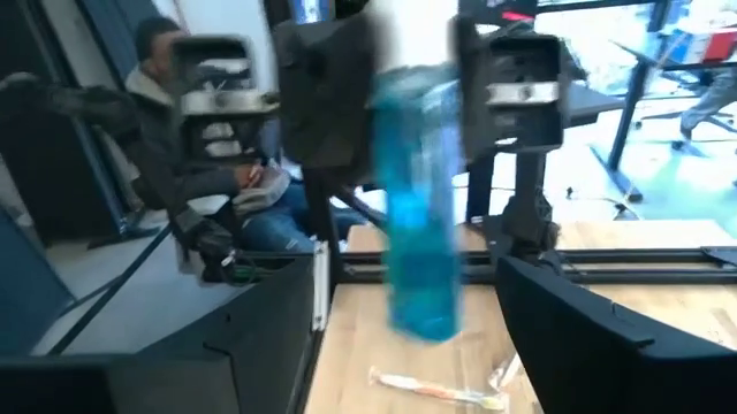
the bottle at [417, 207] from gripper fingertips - 0.020 meters
